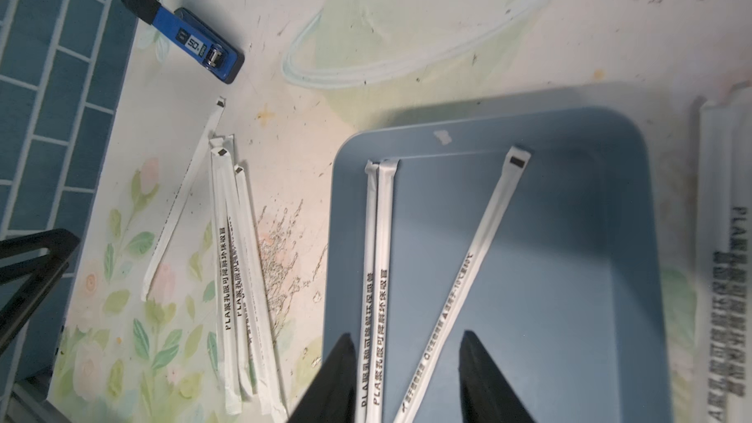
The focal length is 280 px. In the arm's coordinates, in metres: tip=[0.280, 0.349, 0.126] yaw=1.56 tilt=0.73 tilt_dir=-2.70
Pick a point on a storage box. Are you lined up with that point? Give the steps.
Storage box: pixel (557, 314)
Spot straight below the gripper: (456, 287)
Gap right in the picture: about 0.062 m
Gap up in the picture: about -0.011 m
Picture right, in the arm's axes = (cos(yaw), sin(yaw)) = (cos(1.56), sin(1.56)) = (0.011, 1.000)
Picture up, in the arm's axes = (-sin(yaw), cos(yaw)) = (-1.000, 0.011)
Move = gap right * picture right + gap up * picture up = 0.062 * (0.011, 1.000) + (-0.011) * (-1.000, 0.011) = (0.012, 0.062) m
Goal = tip + move = (0.280, 0.349) + (0.012, 0.062) = (0.292, 0.411) m
Distance to move = sqrt(0.012^2 + 0.062^2) = 0.063 m
Lined up (within 0.02 m)? 0.063 >= 0.02, so no
